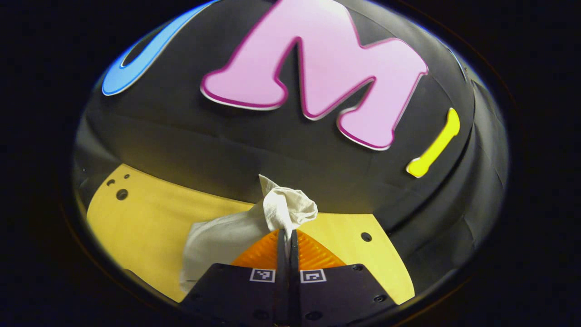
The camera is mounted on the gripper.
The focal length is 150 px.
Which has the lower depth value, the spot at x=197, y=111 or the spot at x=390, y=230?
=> The spot at x=197, y=111.
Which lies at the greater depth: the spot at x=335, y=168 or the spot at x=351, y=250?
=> The spot at x=351, y=250.
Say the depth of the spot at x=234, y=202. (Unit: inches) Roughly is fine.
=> 15 inches.
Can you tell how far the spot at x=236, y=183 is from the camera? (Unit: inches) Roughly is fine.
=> 12 inches.
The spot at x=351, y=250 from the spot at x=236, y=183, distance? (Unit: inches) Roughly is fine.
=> 16 inches.
